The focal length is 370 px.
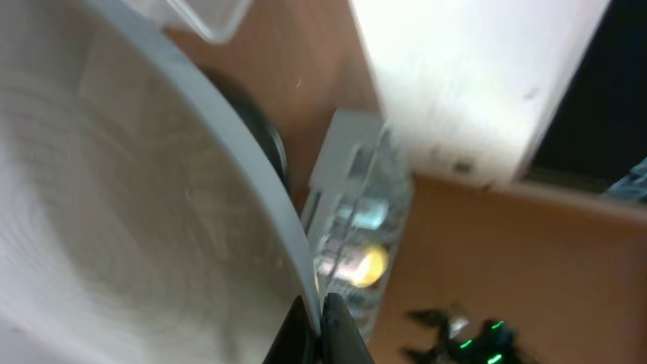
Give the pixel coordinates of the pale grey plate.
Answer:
[95,205]

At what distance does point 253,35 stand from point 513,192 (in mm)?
988

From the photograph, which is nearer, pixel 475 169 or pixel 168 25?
pixel 168 25

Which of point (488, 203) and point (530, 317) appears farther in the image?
point (488, 203)

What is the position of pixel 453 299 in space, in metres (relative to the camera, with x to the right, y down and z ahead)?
(0.383, 0.345, 1.073)

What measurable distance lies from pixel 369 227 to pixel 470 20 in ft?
1.39

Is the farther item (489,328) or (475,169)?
(475,169)

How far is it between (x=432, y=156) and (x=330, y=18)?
0.66 metres

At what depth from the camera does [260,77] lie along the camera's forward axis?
0.47 metres

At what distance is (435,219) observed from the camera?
1.18 metres

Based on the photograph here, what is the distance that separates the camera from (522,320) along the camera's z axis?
1001 millimetres

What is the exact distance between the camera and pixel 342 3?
61.6 cm

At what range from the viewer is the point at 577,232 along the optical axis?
1.03 metres

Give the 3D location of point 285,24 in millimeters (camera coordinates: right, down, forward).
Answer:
(-50, -211, 488)

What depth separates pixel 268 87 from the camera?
1.604 ft

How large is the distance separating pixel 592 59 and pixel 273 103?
1.723ft

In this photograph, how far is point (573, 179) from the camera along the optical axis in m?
1.00

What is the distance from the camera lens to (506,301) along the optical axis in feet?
3.38
